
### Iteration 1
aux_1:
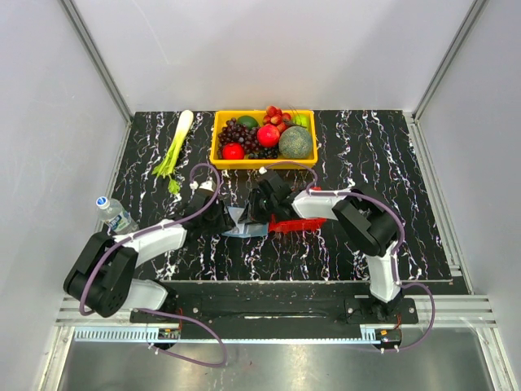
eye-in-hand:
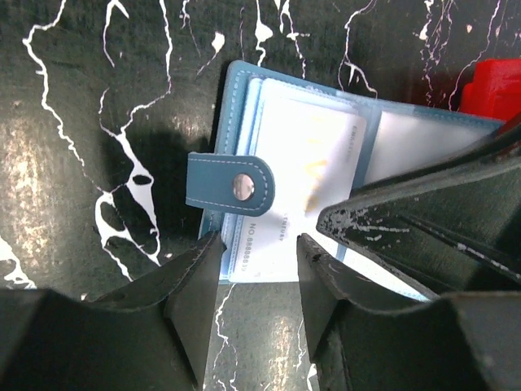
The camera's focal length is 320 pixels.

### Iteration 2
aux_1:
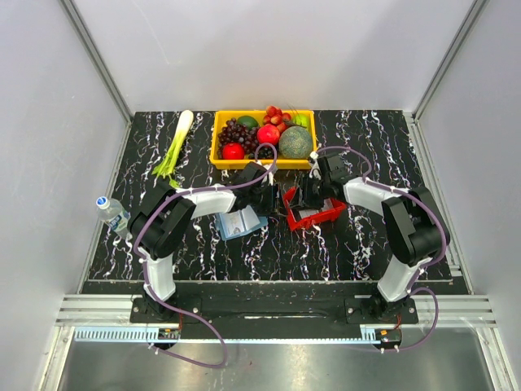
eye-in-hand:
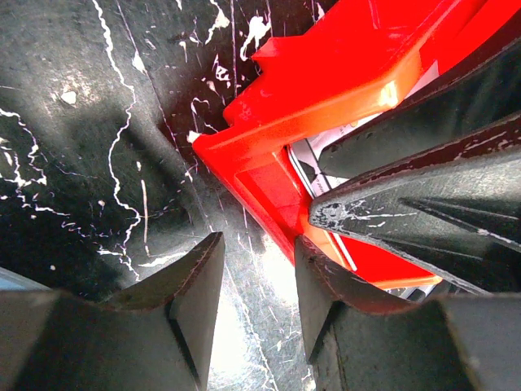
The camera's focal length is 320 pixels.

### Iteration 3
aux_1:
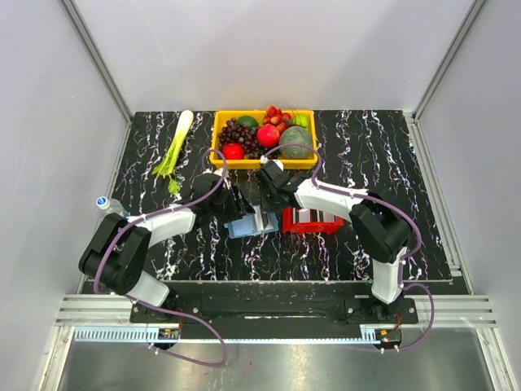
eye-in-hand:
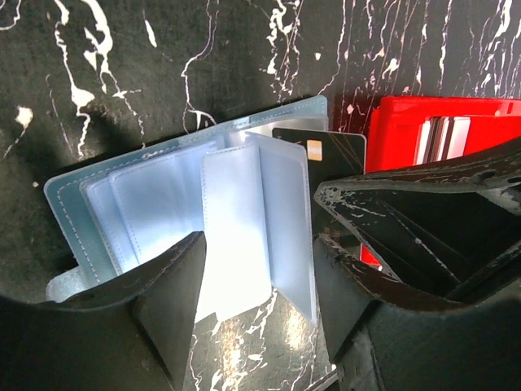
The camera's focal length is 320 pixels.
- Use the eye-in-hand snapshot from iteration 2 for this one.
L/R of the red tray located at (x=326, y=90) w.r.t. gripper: right
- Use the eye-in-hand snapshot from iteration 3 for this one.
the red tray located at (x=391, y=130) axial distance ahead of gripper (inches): 3
